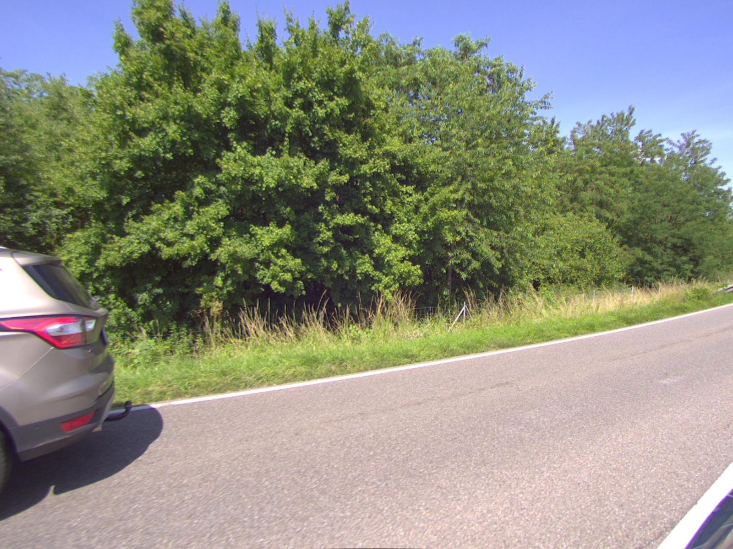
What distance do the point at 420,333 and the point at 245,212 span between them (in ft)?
18.2

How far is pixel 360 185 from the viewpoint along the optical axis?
1100 cm

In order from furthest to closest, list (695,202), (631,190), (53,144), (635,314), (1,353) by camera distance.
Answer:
(631,190) > (695,202) > (53,144) > (635,314) > (1,353)

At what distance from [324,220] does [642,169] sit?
1512 inches

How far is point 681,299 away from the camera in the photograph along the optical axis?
53.7ft

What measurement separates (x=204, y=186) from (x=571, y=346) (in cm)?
804

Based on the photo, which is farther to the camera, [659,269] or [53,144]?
[659,269]

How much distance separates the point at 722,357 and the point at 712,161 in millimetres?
37903

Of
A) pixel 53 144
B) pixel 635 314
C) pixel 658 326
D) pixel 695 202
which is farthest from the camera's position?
pixel 695 202

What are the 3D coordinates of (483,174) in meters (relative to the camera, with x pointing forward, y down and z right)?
(15.58, -3.30, 4.02)

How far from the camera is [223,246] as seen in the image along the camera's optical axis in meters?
9.08

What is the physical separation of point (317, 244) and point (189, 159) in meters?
3.98

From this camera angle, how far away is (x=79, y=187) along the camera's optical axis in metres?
10.0

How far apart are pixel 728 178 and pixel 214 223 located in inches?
1630

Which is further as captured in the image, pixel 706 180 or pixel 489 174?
pixel 706 180

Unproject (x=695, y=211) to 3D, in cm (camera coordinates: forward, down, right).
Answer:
(3535, -481, 2592)

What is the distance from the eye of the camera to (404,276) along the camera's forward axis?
40.1 feet

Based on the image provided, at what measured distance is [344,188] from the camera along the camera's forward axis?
36.1ft

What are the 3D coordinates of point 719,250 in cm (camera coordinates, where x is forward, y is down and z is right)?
(3905, -196, 3079)

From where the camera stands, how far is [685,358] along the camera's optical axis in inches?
294

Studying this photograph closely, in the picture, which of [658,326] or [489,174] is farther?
[489,174]

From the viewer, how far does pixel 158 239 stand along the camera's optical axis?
383 inches

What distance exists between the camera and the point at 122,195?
10.3 metres
